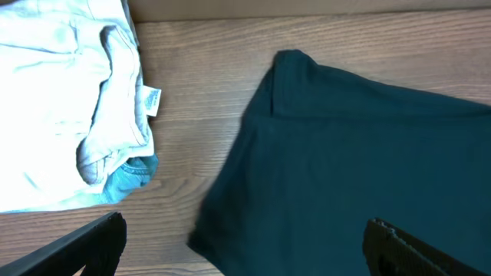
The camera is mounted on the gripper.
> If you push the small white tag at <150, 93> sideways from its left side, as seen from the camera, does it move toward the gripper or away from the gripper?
toward the gripper
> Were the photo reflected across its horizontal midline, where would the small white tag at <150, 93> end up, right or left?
left
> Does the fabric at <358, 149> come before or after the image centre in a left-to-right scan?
after
